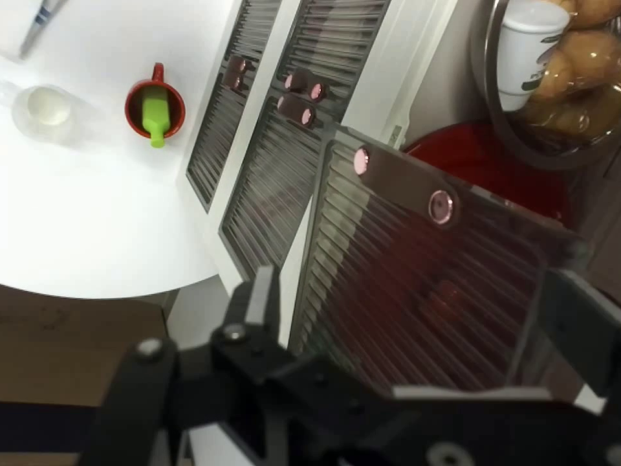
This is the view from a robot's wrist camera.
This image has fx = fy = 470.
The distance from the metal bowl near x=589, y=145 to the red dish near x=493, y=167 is 78 mm.
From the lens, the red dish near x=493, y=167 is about 425 mm away.
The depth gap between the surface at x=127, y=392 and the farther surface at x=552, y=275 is 58 mm.
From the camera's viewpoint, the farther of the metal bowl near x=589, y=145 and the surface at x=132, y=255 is the surface at x=132, y=255.
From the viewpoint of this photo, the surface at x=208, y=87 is 837 mm away.
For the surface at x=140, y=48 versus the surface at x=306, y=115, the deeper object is the surface at x=140, y=48.
